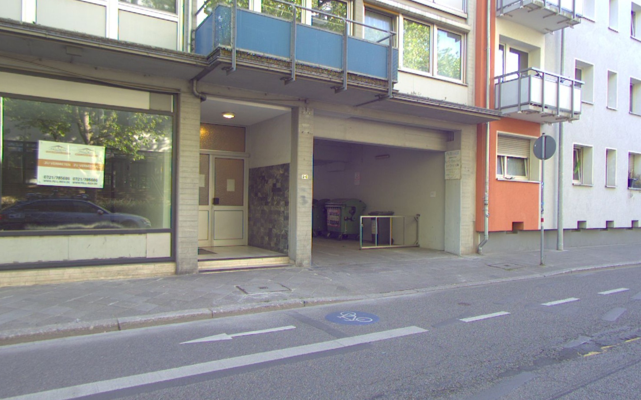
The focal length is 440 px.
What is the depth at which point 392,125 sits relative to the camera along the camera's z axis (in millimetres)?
11726

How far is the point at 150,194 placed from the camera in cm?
920

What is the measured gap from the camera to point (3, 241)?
660 cm

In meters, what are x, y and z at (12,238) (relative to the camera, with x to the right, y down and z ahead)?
(-4.90, 0.59, 6.65)

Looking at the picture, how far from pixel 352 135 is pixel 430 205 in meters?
3.90

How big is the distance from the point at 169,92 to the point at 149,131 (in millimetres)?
1744

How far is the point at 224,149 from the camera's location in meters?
11.1

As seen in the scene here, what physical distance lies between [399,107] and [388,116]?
1.17 ft

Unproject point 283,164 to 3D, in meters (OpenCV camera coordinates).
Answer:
(-0.85, -0.77, 9.81)

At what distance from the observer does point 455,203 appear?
12.4 meters

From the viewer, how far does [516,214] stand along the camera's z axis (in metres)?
13.5

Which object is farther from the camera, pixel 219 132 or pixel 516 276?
pixel 219 132

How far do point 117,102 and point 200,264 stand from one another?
3339 mm

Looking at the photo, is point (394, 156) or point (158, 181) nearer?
point (158, 181)

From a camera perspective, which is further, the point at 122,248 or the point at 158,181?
the point at 158,181

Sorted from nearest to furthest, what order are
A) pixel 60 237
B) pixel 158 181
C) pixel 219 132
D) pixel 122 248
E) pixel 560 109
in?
1. pixel 60 237
2. pixel 122 248
3. pixel 158 181
4. pixel 219 132
5. pixel 560 109

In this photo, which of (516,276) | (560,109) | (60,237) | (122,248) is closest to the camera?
(60,237)

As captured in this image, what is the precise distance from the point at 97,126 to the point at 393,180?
9085 mm

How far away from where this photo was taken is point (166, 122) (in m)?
8.52

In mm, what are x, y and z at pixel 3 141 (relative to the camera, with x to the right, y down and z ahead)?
(-12051, -2131, 15873)

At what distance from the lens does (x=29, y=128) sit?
12.6 m

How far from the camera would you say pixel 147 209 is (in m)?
9.55

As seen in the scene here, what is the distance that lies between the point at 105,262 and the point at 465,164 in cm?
952
